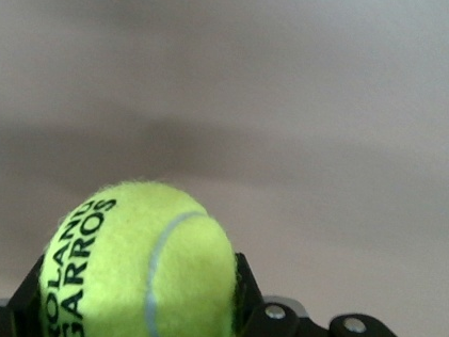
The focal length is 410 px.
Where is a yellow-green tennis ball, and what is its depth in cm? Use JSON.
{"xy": [138, 281], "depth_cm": 11.1}
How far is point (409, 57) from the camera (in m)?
0.202
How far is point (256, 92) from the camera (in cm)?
22.2
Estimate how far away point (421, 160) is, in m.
0.219
